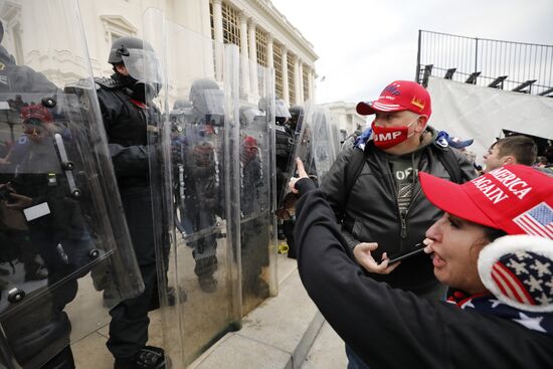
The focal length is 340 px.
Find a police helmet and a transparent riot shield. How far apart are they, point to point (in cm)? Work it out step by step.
Police helmet: pixel (126, 47), depth: about 176.6 cm
Transparent riot shield: pixel (257, 189), depth: about 227.0 cm
Gap in the image plane: about 97.8 cm
Depth gap = 227.0 - 176.6 = 50.4 cm
Straight-line distance = sqrt(gap in the image plane^2 + depth gap^2) = sqrt(97.8^2 + 50.4^2) = 110.0 cm
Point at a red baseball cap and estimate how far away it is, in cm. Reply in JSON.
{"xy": [399, 100], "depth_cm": 137.0}
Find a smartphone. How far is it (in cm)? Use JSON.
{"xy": [408, 253], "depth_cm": 130.1}
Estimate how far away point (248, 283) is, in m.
2.186
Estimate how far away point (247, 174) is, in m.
2.199
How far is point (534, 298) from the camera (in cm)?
68.8
